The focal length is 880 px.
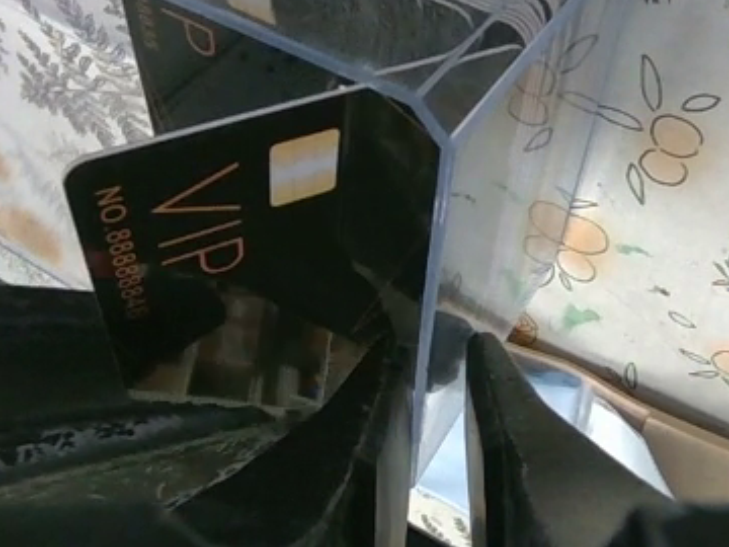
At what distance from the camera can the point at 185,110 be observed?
0.485 feet

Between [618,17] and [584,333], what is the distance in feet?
0.29

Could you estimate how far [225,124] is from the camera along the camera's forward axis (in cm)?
11.2

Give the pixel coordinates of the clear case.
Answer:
(529, 45)

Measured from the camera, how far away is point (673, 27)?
136 millimetres

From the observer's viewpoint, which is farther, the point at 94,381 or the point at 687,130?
the point at 687,130

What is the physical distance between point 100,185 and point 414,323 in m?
0.06

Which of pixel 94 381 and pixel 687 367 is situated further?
pixel 687 367

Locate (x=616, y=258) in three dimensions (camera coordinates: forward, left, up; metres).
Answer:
(0.180, -0.053, 0.003)

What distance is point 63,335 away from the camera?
116 millimetres

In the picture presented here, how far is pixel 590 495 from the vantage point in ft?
0.26

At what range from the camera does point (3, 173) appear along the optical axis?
0.34 m

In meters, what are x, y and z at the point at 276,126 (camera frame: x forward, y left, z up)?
(0.116, 0.011, 0.019)

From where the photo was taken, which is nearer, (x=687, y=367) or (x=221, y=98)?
(x=221, y=98)

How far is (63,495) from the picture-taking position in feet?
0.34

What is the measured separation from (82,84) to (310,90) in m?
0.16

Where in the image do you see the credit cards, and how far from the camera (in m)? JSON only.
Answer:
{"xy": [244, 227], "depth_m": 0.125}

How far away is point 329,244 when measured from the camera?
0.453 feet
